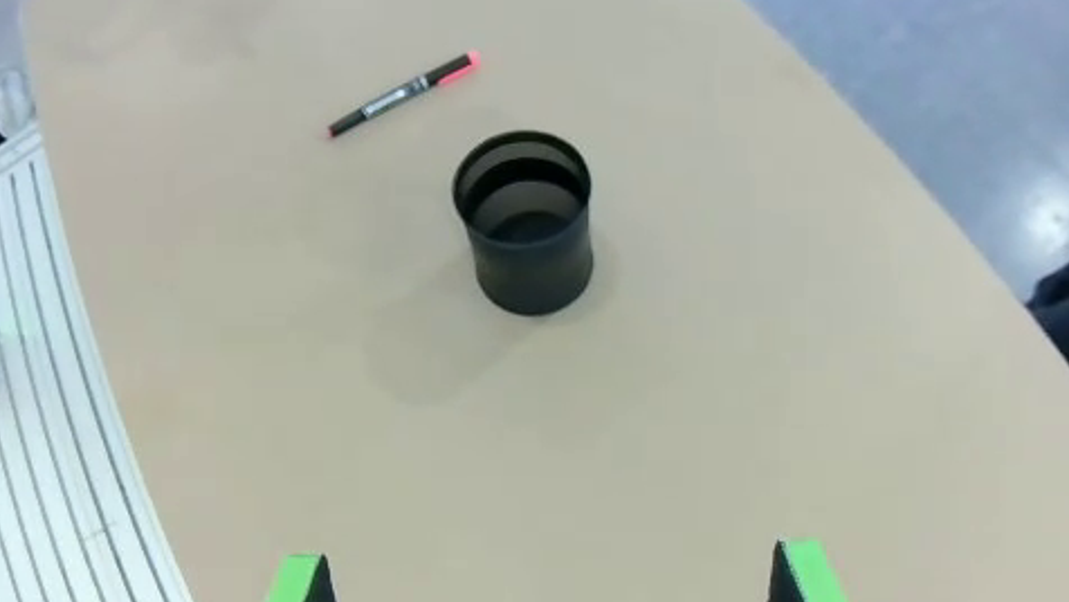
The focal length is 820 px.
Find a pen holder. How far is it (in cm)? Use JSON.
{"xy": [522, 187], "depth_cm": 51.6}
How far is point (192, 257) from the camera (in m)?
0.590
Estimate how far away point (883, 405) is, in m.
0.508
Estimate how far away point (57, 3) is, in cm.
73.3
